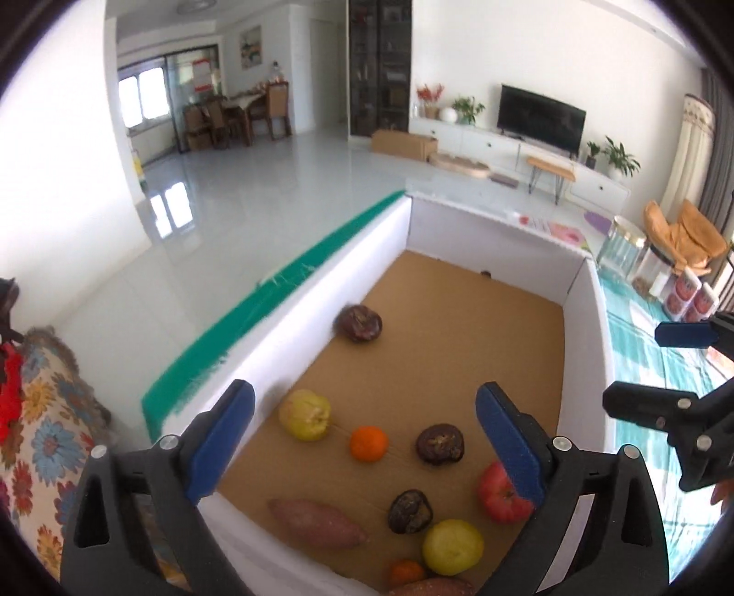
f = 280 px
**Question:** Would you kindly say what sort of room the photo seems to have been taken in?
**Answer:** It appears to be a bright living room in a home, with a dining area beyond it.

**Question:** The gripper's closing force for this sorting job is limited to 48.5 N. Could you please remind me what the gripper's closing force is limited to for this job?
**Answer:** The gripper's closing force is limited to 48.5 N.

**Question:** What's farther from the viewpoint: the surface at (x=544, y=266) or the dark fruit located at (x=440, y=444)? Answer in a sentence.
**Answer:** Of the surface at (x=544, y=266) and the dark fruit located at (x=440, y=444), the one farther from the camera is the surface at (x=544, y=266).

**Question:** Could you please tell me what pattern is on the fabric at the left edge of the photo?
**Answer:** Colourful flowers

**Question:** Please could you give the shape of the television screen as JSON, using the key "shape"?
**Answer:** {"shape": "rectangular"}

